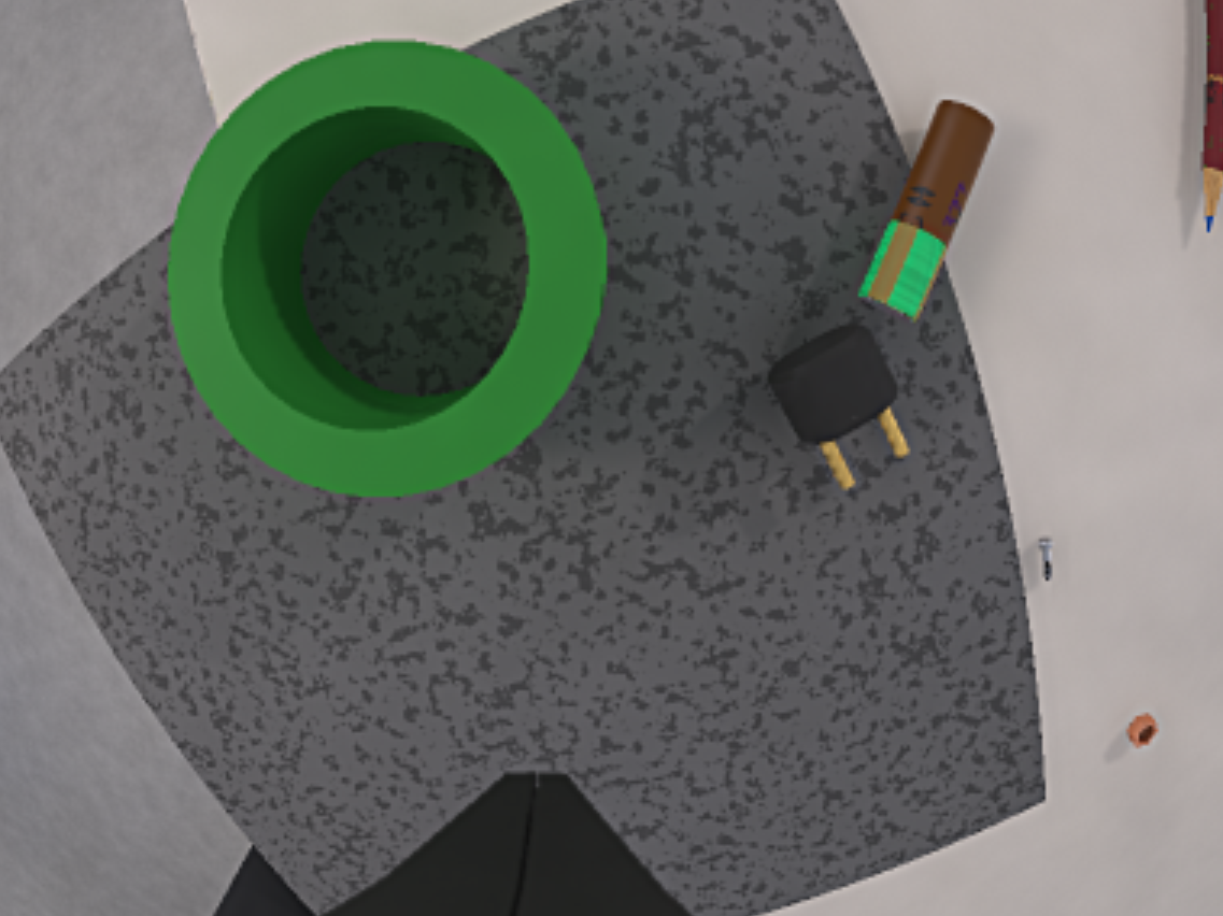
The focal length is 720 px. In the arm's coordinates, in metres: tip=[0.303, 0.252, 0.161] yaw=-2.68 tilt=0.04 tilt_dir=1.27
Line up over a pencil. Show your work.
Pencil: at (1214, 53)
Spot straight below the gripper: (575, 533)
Error right in the picture ≈ 0.228 m
Error up in the picture ≈ 0.185 m
Picture right, in the arm's axes = (cos(yaw), sin(yaw)) = (cos(-2.68), sin(-2.68)) = (-0.895, -0.445)
Picture up, in the arm's axes = (-sin(yaw), cos(yaw)) = (0.445, -0.895)
Move = error right × picture right + error up × picture up = 0.228 × (-0.895, -0.445) + 0.185 × (0.445, -0.895) = (-0.122, -0.267) m
New position = tip + move = (0.303, 0.252) + (-0.122, -0.267) = (0.181, -0.015) m
Length of the move = √((-0.122)² + (-0.267)²) = 0.294 m
Already lined up (within 0.02 m)? 0.294 ≥ 0.02, so no
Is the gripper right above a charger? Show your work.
Charger: at (837, 391)
Spot straight below the gripper: (575, 533)
Error right in the picture ≈ 0.071 m
Error up in the picture ≈ 0.050 m
Picture right, in the arm's axes = (cos(yaw), sin(yaw)) = (cos(-2.68), sin(-2.68)) = (-0.895, -0.445)
Picture up, in the arm's axes = (-sin(yaw), cos(yaw)) = (0.445, -0.895)
Move = error right × picture right + error up × picture up = 0.071 × (-0.895, -0.445) + 0.050 × (0.445, -0.895) = (-0.041, -0.076) m
New position = tip + move = (0.303, 0.252) + (-0.041, -0.076) = (0.262, 0.176) m
Length of the move = √((-0.041)² + (-0.076)²) = 0.086 m
Lined up (within 0.02 m)? 0.086 ≥ 0.02, so no
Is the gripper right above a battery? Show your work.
Battery: at (927, 211)
Spot straight below the gripper: (575, 533)
Error right in the picture ≈ 0.097 m
Error up in the picture ≈ 0.100 m
Picture right, in the arm's axes = (cos(yaw), sin(yaw)) = (cos(-2.68), sin(-2.68)) = (-0.895, -0.445)
Picture up, in the arm's axes = (-sin(yaw), cos(yaw)) = (0.445, -0.895)
Move = error right × picture right + error up × picture up = 0.097 × (-0.895, -0.445) + 0.100 × (0.445, -0.895) = (-0.042, -0.133) m
New position = tip + move = (0.303, 0.252) + (-0.042, -0.133) = (0.261, 0.119) m
Length of the move = √((-0.042)² + (-0.133)²) = 0.139 m
Lined up (within 0.02 m)? 0.139 ≥ 0.02, so no
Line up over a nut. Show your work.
Nut: at (1143, 730)
Spot straight below the gripper: (575, 533)
Error right in the picture ≈ 0.250 m
Error up in the picture ≈ -0.094 m
Picture right, in the arm's axes = (cos(yaw), sin(yaw)) = (cos(-2.68), sin(-2.68)) = (-0.895, -0.445)
Picture up, in the arm's axes = (-sin(yaw), cos(yaw)) = (0.445, -0.895)
Move = error right × picture right + error up × picture up = 0.250 × (-0.895, -0.445) + (-0.094) × (0.445, -0.895) = (-0.266, -0.027) m
New position = tip + move = (0.303, 0.252) + (-0.266, -0.027) = (0.037, 0.225) m
Length of the move = √((-0.266)² + (-0.027)²) = 0.267 m
Already lined up (within 0.02 m)? 0.267 ≥ 0.02, so no
